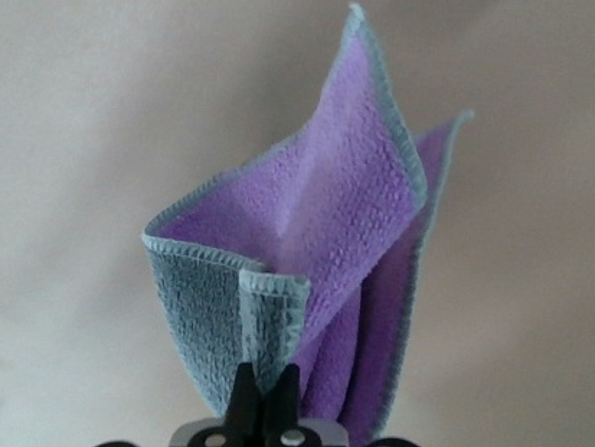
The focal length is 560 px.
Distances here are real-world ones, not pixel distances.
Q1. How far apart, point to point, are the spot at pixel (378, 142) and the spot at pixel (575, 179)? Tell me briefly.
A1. Roughly 34.5 centimetres in a straight line.

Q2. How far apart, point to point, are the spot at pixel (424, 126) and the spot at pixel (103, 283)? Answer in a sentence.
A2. It's about 38.2 centimetres.

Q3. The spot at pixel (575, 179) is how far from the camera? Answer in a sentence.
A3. The depth is 43.9 centimetres.

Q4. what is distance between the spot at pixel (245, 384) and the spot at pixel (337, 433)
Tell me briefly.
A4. Looks like 2.7 centimetres.

